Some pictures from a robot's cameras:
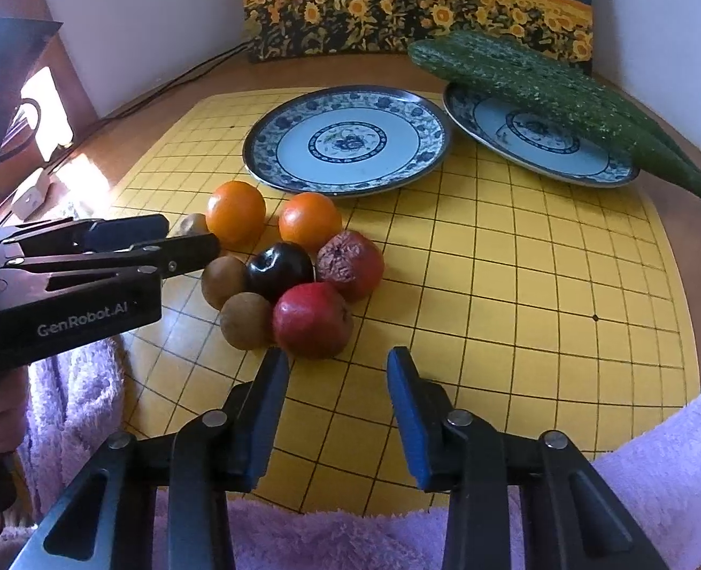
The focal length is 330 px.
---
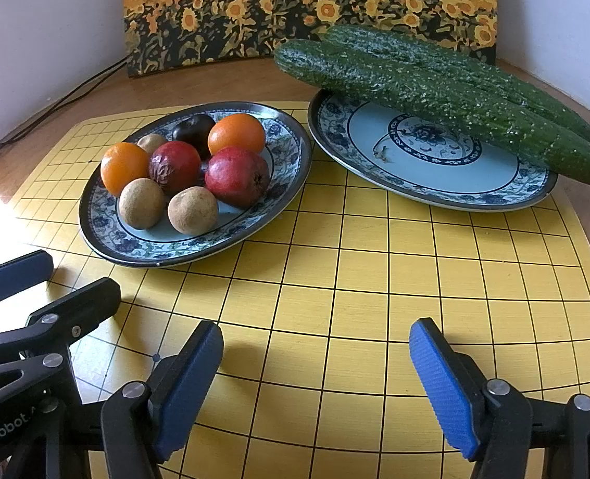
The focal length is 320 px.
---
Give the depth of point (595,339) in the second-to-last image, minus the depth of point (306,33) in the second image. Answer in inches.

-7.5 inches.

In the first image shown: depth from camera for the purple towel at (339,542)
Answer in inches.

3.1 inches.

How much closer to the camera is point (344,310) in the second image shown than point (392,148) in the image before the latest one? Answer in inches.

3.1 inches.

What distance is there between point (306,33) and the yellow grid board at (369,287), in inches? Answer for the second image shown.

12.6 inches.

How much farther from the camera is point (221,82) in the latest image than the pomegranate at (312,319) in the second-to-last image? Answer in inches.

7.2 inches.

